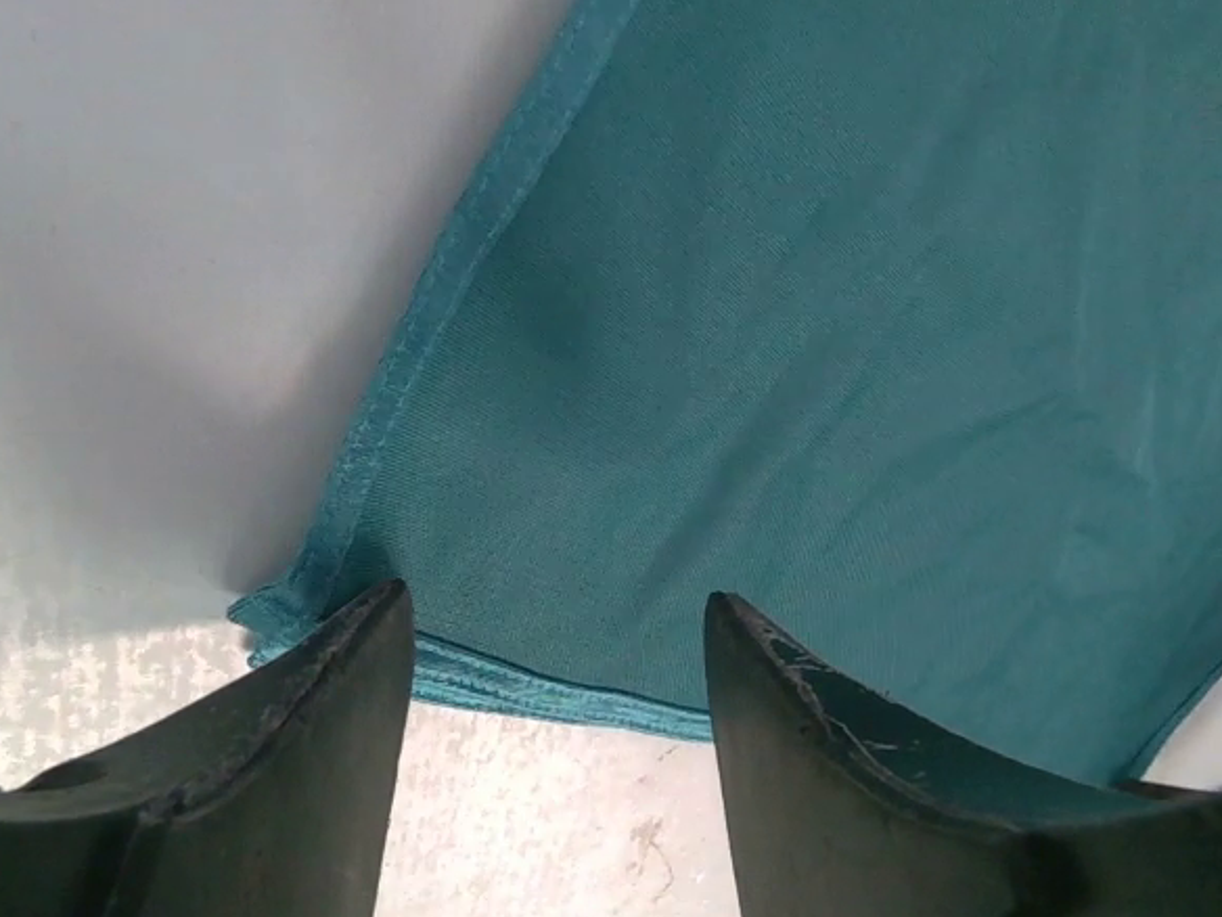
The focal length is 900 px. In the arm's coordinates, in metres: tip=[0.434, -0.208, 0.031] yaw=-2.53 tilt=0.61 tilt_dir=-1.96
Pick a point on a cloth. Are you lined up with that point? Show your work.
Cloth: pixel (915, 340)
Where the gripper would land if lowered straight down: (503, 559)
Gap right in the image ≈ 0.099 m
Gap up in the image ≈ 0.022 m
Image right, in the arm's axes = (cos(yaw), sin(yaw)) = (cos(-2.53), sin(-2.53)) = (-0.819, -0.574)
Image up, in the arm's axes = (-sin(yaw), cos(yaw)) = (0.574, -0.819)
Move = gap right * image right + gap up * image up = 0.099 * (-0.819, -0.574) + 0.022 * (0.574, -0.819) = (-0.068, -0.075) m
Target = tip + move = (0.434, -0.208) + (-0.068, -0.075) = (0.366, -0.283) m
Length of the move = sqrt((-0.068)^2 + (-0.075)^2) = 0.101 m
Lined up (within 0.02 m)? 0.101 >= 0.02, so no
